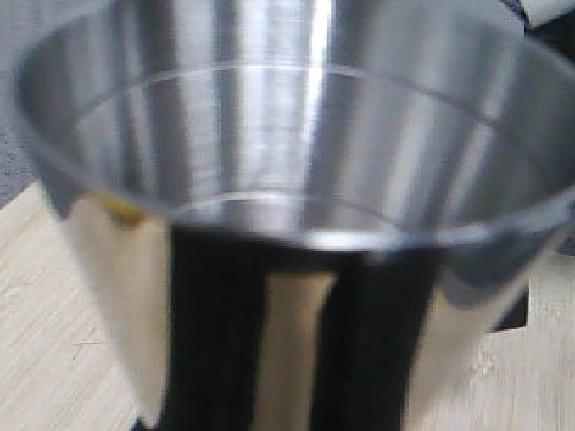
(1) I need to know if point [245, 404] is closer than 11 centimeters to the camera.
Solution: Yes
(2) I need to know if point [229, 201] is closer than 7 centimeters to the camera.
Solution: No
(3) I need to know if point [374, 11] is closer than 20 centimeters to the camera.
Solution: Yes
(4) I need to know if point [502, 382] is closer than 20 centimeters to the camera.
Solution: No
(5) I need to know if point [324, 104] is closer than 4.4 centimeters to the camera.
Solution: No
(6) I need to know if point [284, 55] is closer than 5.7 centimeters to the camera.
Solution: No
